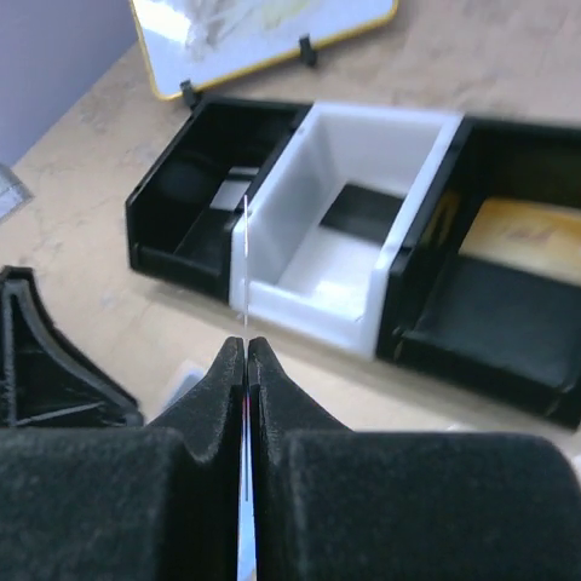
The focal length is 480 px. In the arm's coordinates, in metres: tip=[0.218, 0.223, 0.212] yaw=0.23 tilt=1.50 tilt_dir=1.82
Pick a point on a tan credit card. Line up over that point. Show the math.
Tan credit card: pixel (565, 245)
Spot straight below the gripper: (355, 485)
Gap right in the image: about 0.171 m
Gap up in the image: about 0.149 m
Image right, in the arm's axes = (cos(yaw), sin(yaw)) = (cos(0.23), sin(0.23)) = (0.974, 0.228)
Image up, in the arm's axes = (-sin(yaw), cos(yaw)) = (-0.228, 0.974)
Move = gap right * image right + gap up * image up = 0.171 * (0.974, 0.228) + 0.149 * (-0.228, 0.974) = (0.133, 0.184) m
New position = tip + move = (0.218, 0.223) + (0.133, 0.184) = (0.351, 0.407) m
Distance to move = sqrt(0.133^2 + 0.184^2) = 0.227 m
Already lined up (within 0.02 m)? 0.227 >= 0.02, so no
